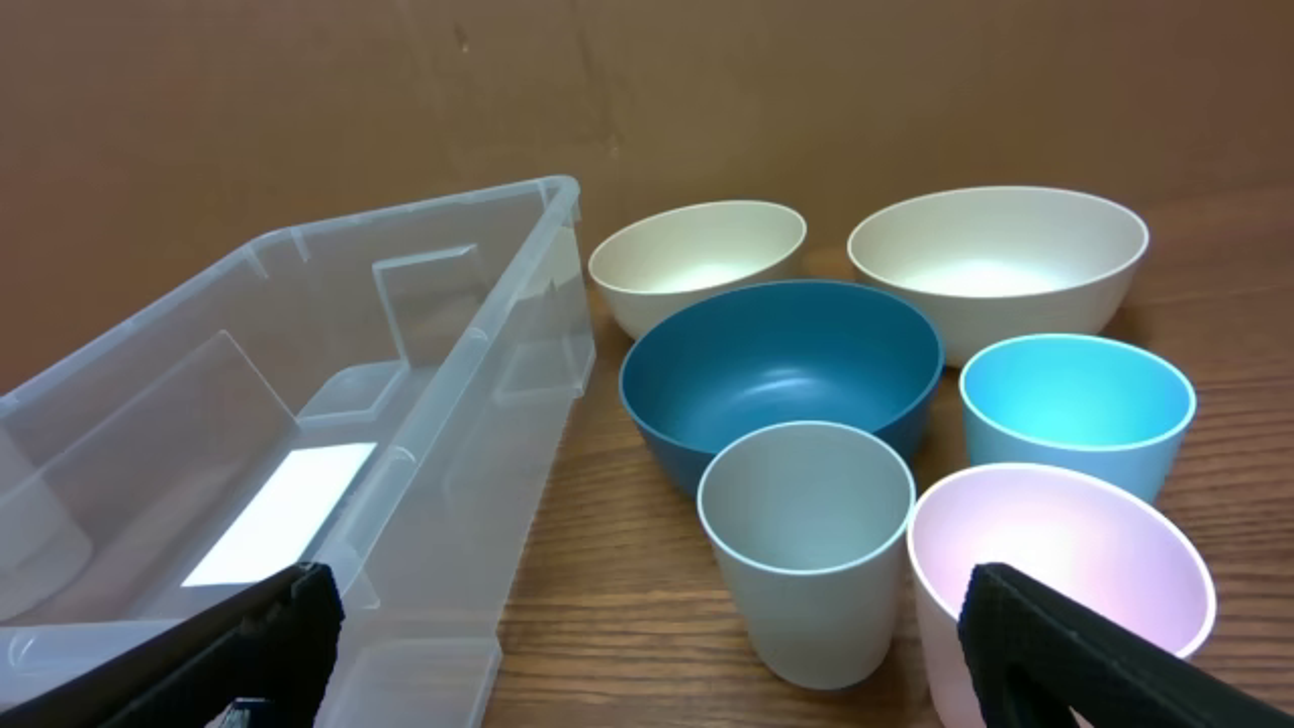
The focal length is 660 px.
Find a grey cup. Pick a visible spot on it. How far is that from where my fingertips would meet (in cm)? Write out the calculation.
Where the fingertips would meet: at (639, 602), depth ≈ 9.5 cm
Grey cup: at (807, 547), depth ≈ 28.1 cm
Forward = object depth − fingertip depth = 28.1 − 9.5 = 18.6 cm
Right of the fingertips ≈ 7.2 cm
Down from the fingertips ≈ 4.5 cm
Distance = √(forward² + right² + down²) = √(18.6² + 7.2² + 4.5²) = 20.4 cm
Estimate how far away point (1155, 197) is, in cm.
54.1
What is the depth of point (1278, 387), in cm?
33.7
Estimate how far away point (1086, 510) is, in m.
0.213
